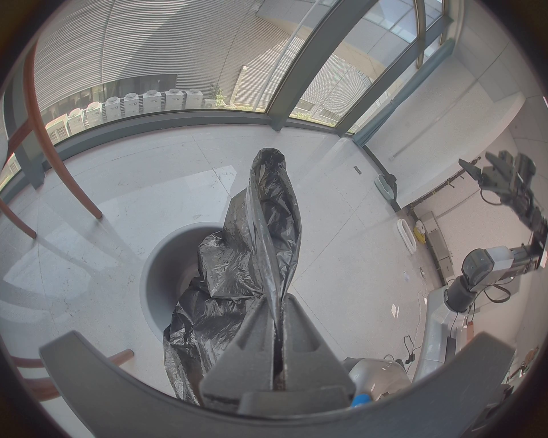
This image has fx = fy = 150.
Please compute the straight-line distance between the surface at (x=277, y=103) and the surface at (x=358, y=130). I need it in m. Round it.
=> 2.06 m.
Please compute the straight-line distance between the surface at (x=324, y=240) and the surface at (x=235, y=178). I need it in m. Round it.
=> 0.54 m.
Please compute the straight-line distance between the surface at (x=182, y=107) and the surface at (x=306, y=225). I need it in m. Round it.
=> 0.93 m.
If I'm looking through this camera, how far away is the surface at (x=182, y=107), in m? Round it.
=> 0.61 m.
